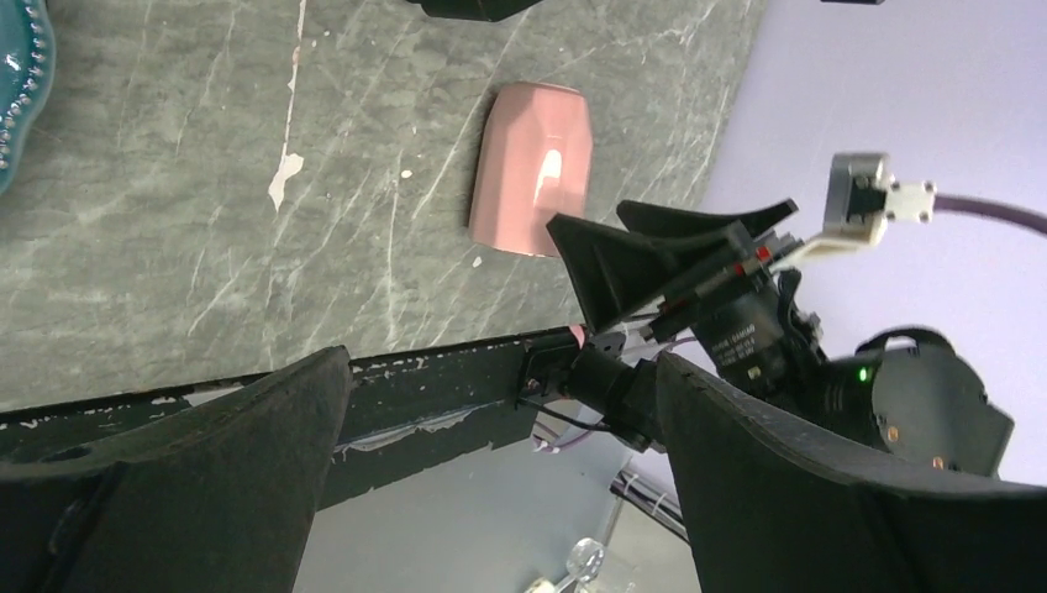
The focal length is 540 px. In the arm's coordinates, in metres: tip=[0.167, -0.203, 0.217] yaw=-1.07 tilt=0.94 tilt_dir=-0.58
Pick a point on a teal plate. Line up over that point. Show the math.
Teal plate: pixel (37, 61)
Going straight down, the gripper lands at: (195, 205)
Error right in the image: about -0.048 m
Error up in the image: about 0.072 m
Image right, in the arm's axes = (cos(yaw), sin(yaw)) = (cos(-1.07), sin(-1.07)) = (0.480, -0.877)
Image up, in the arm's axes = (-sin(yaw), cos(yaw)) = (0.877, 0.480)
Move = error right * image right + error up * image up = -0.048 * (0.480, -0.877) + 0.072 * (0.877, 0.480) = (0.040, 0.077) m
Target = tip + move = (0.167, -0.203) + (0.040, 0.077) = (0.207, -0.126) m
Distance to move = sqrt(0.040^2 + 0.077^2) = 0.087 m
Already lined up (within 0.02 m)? 0.087 >= 0.02, so no
